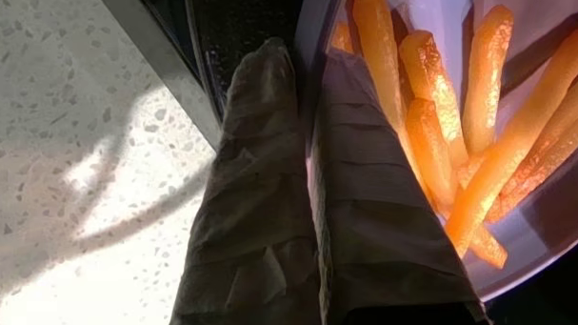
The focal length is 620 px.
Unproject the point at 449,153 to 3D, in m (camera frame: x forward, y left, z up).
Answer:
(0.172, -0.043, 0.003)

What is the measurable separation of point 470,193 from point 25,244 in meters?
0.13

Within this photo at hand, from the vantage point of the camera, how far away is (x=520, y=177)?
20.5 cm

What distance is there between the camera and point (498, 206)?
0.668 ft

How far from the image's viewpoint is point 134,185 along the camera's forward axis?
0.677ft

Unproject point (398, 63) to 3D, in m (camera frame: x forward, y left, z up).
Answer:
(0.150, -0.026, 0.024)

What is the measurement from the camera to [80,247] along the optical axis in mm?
202

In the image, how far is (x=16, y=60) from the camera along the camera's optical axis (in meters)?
0.16

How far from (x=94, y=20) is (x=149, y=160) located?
0.05m

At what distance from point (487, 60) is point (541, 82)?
1.32 inches

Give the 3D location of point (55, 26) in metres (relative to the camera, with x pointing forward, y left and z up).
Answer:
(0.166, 0.065, 0.038)

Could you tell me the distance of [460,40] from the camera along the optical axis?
16.9cm

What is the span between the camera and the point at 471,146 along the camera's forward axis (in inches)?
7.15

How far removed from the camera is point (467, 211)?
0.592 ft

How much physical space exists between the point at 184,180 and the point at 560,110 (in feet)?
0.42

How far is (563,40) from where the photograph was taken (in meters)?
0.20

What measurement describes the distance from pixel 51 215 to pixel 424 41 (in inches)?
4.85
